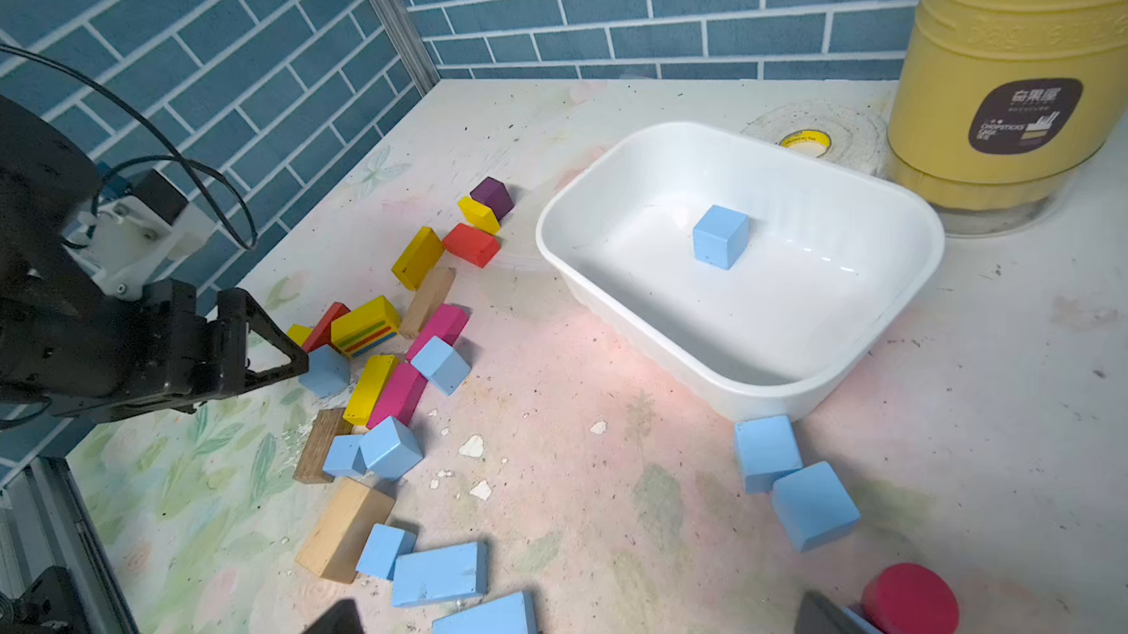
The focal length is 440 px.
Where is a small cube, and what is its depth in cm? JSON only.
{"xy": [818, 515], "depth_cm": 21.9}
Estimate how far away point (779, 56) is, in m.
0.47
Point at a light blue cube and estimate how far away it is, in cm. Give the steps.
Position in the image: (719, 237)
Endpoints: (694, 228), (746, 245)
Apparent size = sqrt((746 - 694)**2 + (245 - 228)**2) = 55 px
Real size ~ 4.3 cm
Distance = focal length * real size / apparent size = 440 * 4.3 / 55 = 34.4 cm
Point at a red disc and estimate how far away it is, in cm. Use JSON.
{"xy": [909, 601], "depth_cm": 19.1}
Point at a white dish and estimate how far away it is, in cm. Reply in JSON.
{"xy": [762, 331], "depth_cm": 31.3}
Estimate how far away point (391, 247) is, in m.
0.53
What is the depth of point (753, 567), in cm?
24.3
